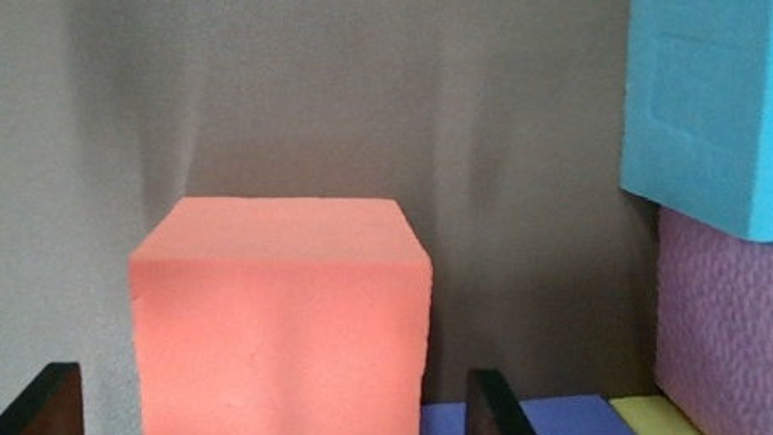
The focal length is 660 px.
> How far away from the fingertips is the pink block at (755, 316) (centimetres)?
~11 cm.
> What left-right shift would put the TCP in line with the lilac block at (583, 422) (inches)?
Right: 3 in.
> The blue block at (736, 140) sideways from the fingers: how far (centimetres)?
Right: 10 cm.
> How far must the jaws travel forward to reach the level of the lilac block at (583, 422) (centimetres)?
~2 cm.
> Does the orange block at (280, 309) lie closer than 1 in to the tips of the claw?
No.
